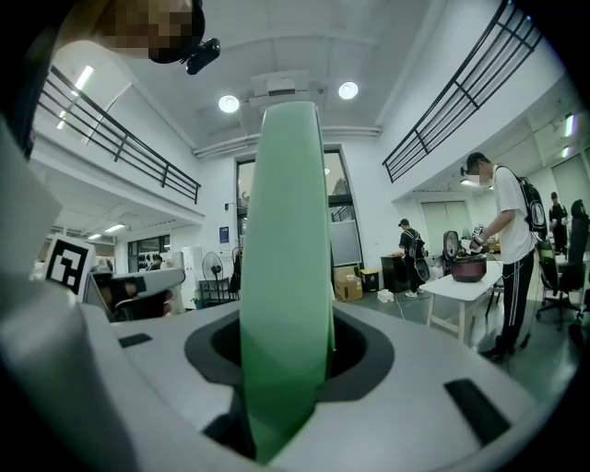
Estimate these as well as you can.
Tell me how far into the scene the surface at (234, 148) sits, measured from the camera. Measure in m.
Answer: 3.46m from the camera.
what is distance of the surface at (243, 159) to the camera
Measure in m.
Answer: 3.90m or so.
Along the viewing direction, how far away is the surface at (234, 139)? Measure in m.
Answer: 3.29m, roughly.
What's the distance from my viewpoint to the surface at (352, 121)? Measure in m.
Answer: That's 3.48m.
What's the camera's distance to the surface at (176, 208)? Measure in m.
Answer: Maybe 2.65m.
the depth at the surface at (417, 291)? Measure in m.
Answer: Estimated at 2.08m.
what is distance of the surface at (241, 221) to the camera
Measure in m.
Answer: Maybe 3.79m.
